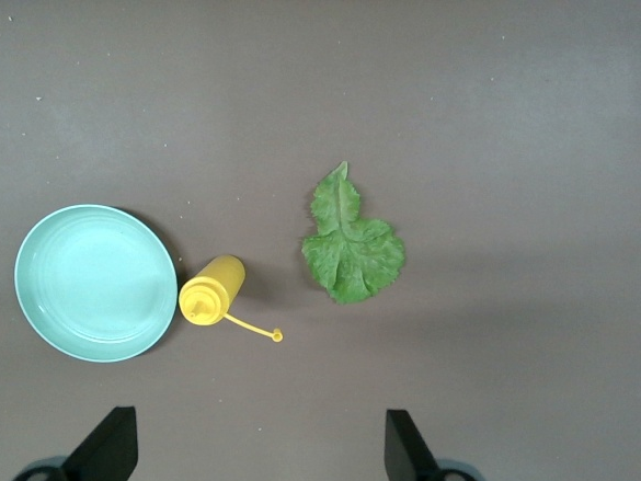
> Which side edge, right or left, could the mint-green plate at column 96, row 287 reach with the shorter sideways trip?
left
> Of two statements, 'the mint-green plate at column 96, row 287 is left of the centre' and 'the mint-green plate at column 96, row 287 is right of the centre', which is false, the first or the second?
the second
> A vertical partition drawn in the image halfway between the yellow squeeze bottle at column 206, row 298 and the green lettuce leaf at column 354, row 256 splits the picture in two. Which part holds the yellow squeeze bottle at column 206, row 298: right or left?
left
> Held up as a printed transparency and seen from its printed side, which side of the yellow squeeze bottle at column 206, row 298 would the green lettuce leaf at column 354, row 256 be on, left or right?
right
